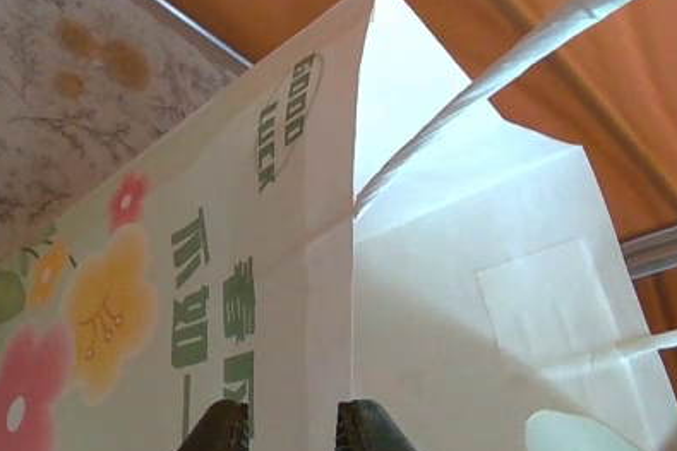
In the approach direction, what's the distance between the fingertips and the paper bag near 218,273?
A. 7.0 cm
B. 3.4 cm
A
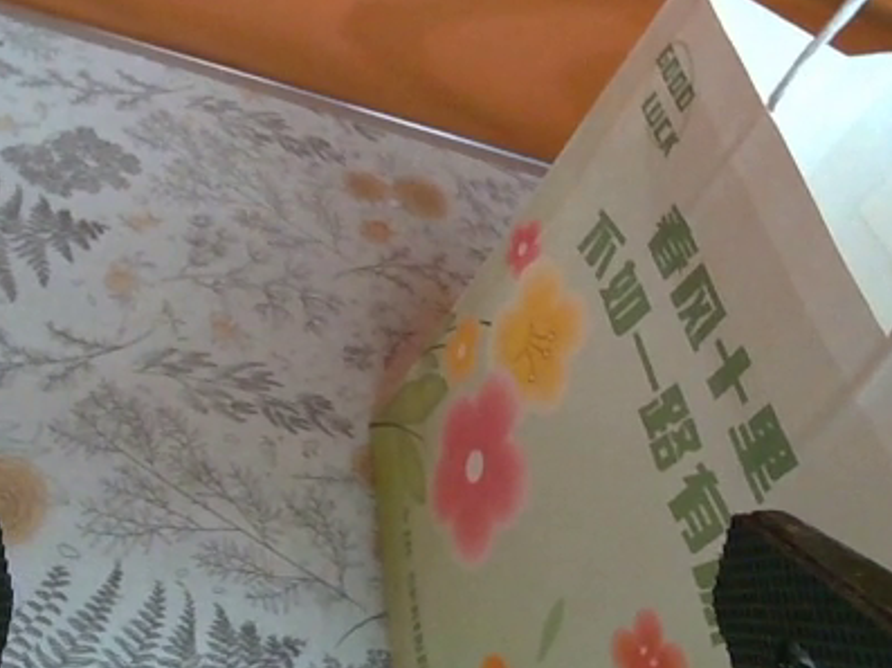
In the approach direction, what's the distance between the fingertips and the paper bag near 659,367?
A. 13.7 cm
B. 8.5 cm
A
